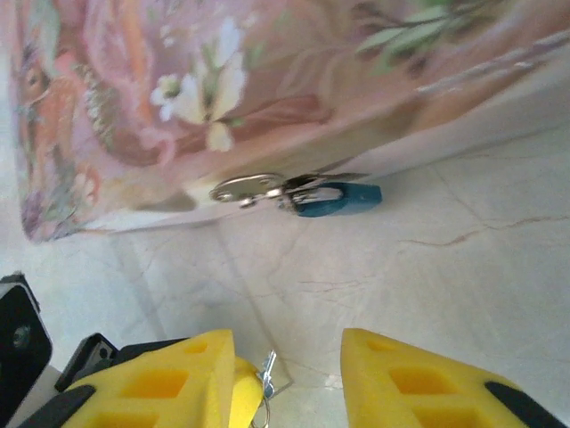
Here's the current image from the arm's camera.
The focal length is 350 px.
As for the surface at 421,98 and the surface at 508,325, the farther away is the surface at 508,325.
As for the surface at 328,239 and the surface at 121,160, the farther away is the surface at 328,239.
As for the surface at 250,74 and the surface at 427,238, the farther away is the surface at 427,238.
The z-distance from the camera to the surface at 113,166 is 0.113 m.
